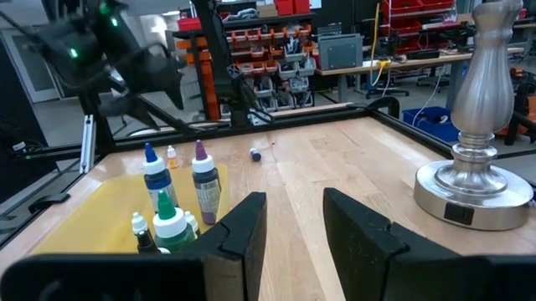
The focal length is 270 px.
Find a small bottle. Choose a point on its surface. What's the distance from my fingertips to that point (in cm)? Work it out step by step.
Where the fingertips would meet: pixel (295, 197), depth ≈ 10.9 cm
Small bottle: pixel (205, 171), depth ≈ 35.0 cm
Forward = object depth - fingertip depth = 35.0 - 10.9 = 24.1 cm
Right of the fingertips ≈ -9.4 cm
Down from the fingertips ≈ 0.7 cm
Distance = sqrt(forward^2 + right^2 + down^2) = sqrt(24.1^2 + (-9.4)^2 + 0.7^2) = 25.9 cm
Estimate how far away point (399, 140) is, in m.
0.583
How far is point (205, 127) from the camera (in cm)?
76.5
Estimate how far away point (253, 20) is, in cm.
215.1
